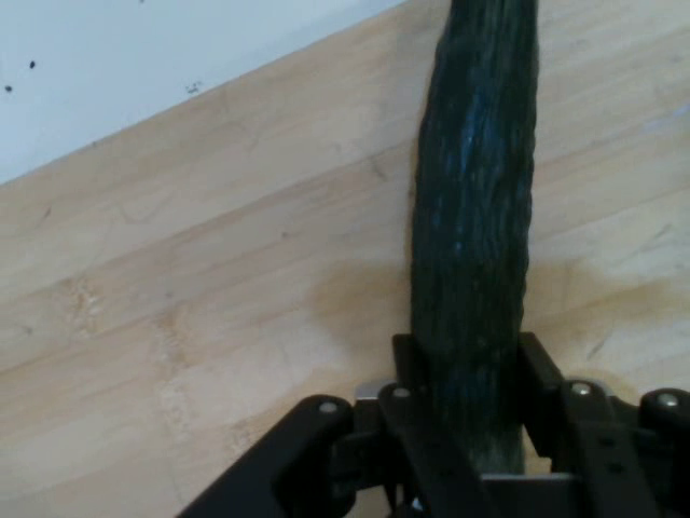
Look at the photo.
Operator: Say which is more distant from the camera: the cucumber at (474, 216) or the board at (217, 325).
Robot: The board
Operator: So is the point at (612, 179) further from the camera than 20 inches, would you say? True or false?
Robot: False
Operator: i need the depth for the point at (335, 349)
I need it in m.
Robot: 0.231 meters
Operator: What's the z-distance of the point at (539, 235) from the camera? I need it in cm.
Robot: 21.7 centimeters
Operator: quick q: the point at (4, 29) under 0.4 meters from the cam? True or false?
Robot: True
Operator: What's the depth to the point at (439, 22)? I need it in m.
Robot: 0.230 meters
